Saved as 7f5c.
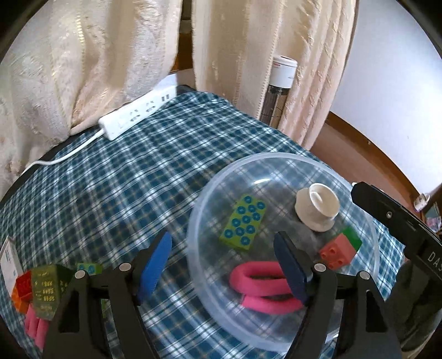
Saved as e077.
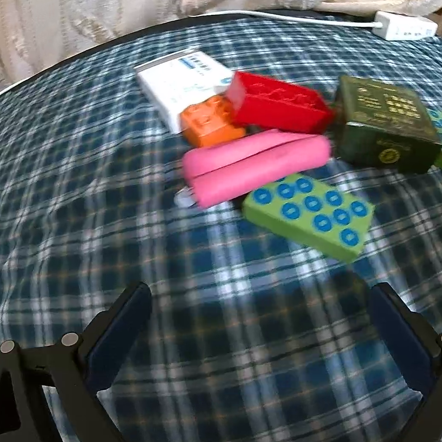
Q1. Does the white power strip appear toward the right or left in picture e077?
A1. right

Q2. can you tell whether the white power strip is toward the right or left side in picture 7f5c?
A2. left

